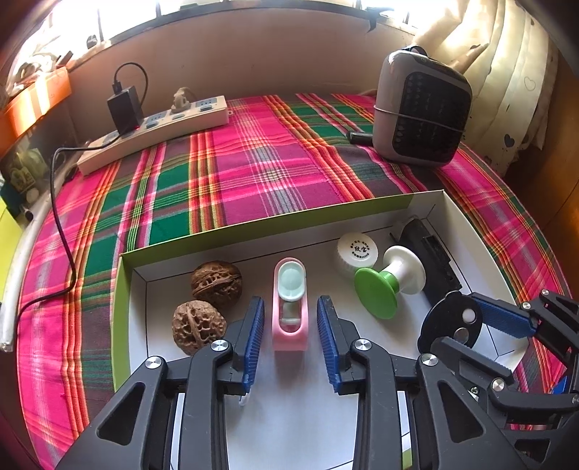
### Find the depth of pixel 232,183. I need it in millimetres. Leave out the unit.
192

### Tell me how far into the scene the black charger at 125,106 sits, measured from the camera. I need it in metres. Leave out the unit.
0.20

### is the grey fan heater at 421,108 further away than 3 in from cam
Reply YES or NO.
YES

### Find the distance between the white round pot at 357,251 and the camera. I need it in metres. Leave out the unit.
0.13

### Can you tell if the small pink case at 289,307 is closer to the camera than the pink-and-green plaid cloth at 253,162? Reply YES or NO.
YES

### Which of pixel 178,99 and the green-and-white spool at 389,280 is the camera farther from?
pixel 178,99

